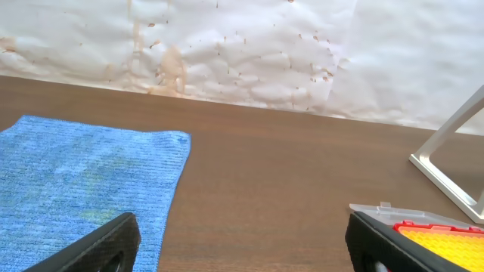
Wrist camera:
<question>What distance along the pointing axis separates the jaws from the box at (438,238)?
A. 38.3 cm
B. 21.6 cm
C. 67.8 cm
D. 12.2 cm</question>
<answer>D</answer>
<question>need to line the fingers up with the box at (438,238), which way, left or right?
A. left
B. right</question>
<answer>B</answer>
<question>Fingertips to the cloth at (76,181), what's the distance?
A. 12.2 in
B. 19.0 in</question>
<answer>A</answer>
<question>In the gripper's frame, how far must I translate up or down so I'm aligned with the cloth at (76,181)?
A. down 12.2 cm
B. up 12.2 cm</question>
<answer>A</answer>
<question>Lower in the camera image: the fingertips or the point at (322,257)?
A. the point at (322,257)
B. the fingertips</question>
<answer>A</answer>
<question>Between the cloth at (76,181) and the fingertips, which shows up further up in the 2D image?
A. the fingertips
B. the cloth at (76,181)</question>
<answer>B</answer>
